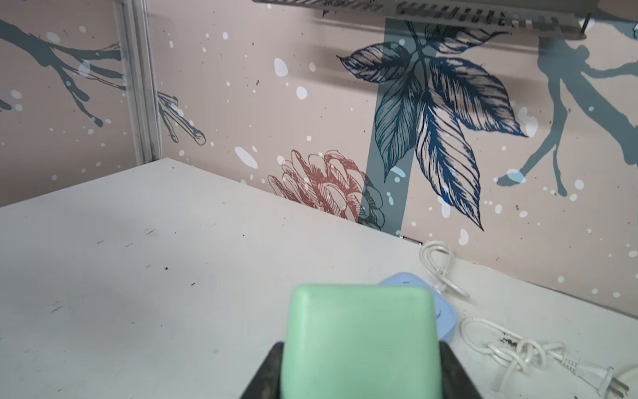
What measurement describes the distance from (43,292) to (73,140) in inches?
15.53

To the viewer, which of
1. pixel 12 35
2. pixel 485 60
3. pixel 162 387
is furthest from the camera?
pixel 12 35

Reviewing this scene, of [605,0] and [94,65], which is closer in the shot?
[605,0]

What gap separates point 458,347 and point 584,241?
283mm

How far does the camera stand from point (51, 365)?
34.2cm

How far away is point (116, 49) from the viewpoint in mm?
713

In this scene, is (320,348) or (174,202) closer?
(320,348)

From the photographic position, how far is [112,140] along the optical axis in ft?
2.51

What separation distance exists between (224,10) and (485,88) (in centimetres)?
51.0

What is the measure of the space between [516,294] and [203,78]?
28.15 inches

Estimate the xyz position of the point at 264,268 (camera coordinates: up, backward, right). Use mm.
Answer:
(-92, -474, -75)

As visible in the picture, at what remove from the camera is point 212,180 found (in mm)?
711

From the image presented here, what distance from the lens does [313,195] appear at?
0.66 metres

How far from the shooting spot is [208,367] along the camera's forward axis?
0.34m

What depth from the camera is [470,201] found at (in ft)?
1.68

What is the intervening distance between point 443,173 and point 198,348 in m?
0.42

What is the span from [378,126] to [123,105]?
1.937ft

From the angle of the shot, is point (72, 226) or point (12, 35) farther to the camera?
point (12, 35)

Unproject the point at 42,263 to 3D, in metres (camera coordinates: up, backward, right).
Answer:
(-0.075, -0.464, -0.354)

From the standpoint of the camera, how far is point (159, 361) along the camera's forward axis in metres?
0.35

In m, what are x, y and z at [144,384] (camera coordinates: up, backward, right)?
(-0.160, -0.327, -0.160)

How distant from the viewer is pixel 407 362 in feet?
0.25

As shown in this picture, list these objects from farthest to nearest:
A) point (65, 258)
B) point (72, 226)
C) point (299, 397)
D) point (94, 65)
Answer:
1. point (94, 65)
2. point (72, 226)
3. point (65, 258)
4. point (299, 397)
